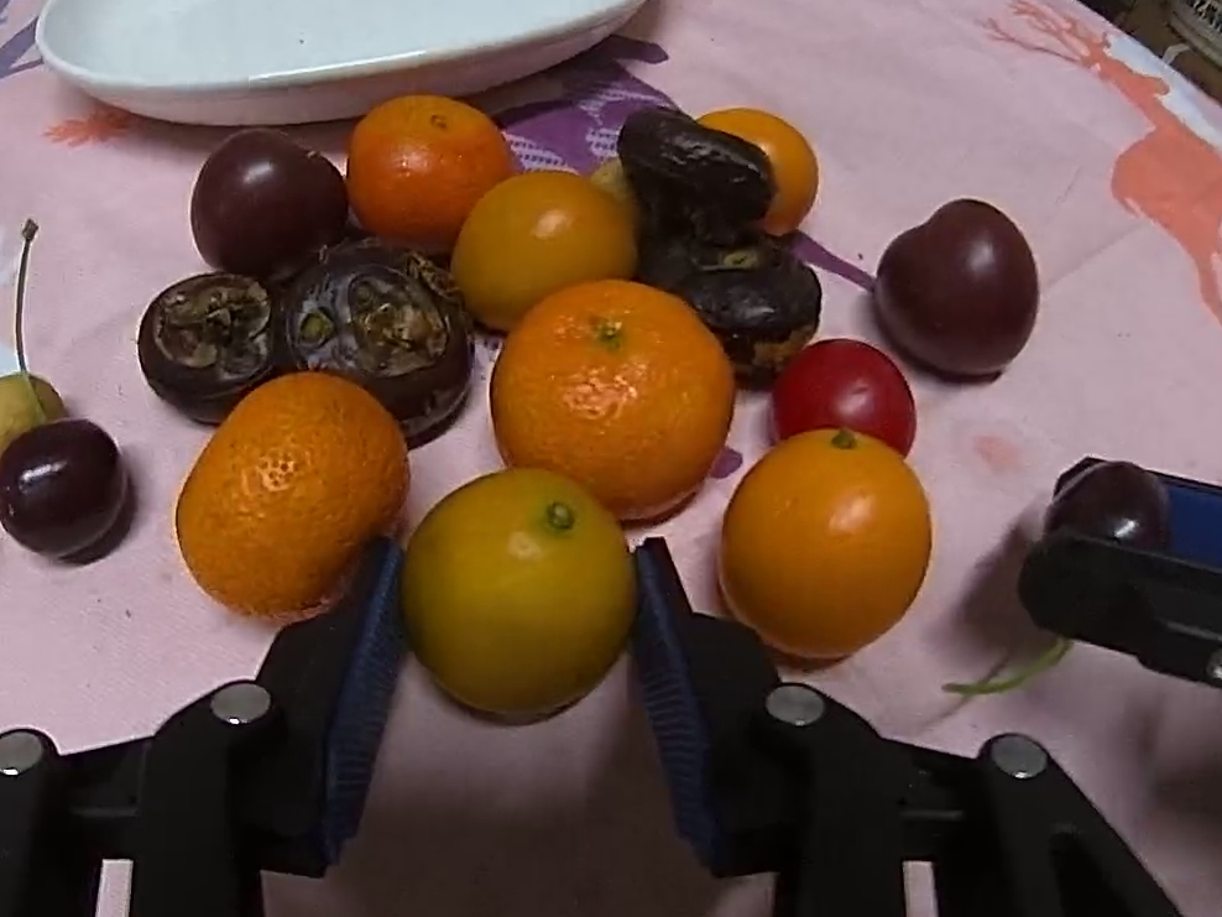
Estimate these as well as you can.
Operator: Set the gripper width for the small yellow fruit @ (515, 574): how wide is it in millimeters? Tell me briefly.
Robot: It measures about 35 mm.
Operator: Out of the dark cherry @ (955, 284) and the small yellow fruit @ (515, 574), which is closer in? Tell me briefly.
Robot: It's the small yellow fruit.
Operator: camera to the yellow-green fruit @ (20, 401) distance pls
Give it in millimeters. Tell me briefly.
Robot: I'd say 142 mm.
